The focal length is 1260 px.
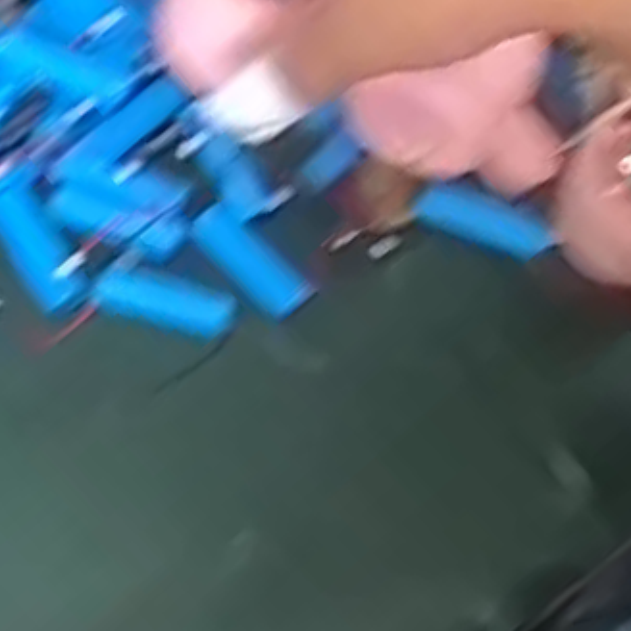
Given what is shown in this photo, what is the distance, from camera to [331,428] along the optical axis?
454mm

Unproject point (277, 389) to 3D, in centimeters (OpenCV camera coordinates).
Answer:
(-1.4, 2.7, 45.6)

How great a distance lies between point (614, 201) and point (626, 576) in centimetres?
27.2

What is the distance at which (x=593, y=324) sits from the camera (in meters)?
0.47

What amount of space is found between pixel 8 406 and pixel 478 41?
21.3 cm

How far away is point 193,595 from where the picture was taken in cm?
43.3

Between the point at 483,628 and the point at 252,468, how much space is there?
0.10 meters

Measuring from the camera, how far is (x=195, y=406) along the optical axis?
17.78 inches

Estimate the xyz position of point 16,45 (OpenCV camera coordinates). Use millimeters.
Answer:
(-111, -100, 465)

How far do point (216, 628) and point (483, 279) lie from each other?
0.16 metres

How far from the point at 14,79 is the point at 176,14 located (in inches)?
2.55

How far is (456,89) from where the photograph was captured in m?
0.47

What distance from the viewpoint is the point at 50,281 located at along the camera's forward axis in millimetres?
461

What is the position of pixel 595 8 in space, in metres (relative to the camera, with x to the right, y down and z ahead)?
(0.073, -0.080, 0.339)

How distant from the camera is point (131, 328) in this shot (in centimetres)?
45.9

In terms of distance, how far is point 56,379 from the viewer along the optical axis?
455 mm

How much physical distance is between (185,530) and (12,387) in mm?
83

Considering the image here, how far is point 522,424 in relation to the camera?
46.0 centimetres
